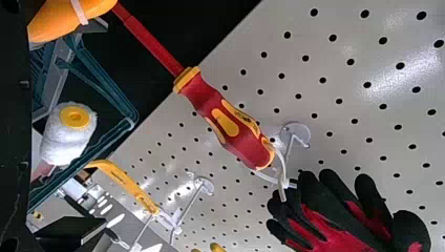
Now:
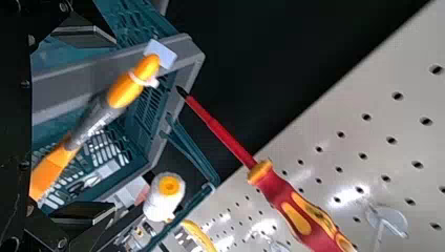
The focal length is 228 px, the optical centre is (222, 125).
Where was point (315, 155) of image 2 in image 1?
[239, 79]
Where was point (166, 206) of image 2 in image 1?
[72, 140]
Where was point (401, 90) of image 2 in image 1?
[317, 6]
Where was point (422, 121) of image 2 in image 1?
[329, 38]
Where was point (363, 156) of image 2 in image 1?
[281, 76]
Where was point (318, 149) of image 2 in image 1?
[242, 73]
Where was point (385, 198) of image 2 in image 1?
[296, 116]
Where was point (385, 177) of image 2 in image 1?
[298, 95]
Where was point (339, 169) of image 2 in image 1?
[260, 92]
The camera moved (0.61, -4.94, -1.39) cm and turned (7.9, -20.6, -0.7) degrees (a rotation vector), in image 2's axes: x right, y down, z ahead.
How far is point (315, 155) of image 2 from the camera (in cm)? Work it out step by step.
Match in image 1: (239, 79)
Lens distortion: small
With the camera's turn undone = (239, 79) rotated by (-7.9, 20.6, 0.7) degrees = (327, 109)
Parallax in y = 109 − 155 = -46 px
Pixels from centre = 109 − 125 = -16 px
Depth = (focal length × move down − pixels from centre × move ahead) ÷ parallax = (228 × (-4.94) − (-16) × (-1.39)) ÷ (-46) = (-1126.32 − 22.24) ÷ (-46) = -1148.56 ÷ (-46) = 25.0 cm
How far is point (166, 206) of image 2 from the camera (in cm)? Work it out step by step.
Match in image 1: (72, 140)
Lens distortion: small
With the camera's turn undone = (72, 140) rotated by (-7.9, 20.6, 0.7) degrees = (169, 167)
Parallax in y = 167 − 206 = -39 px
Pixels from centre = 167 − 125 = 42 px
Depth = (focal length × move down − pixels from centre × move ahead) ÷ parallax = (228 × (-4.94) − 42 × (-1.39)) ÷ (-39) = (-1126.32 − (-58.38)) ÷ (-39) = -1067.94 ÷ (-39) = 27.4 cm
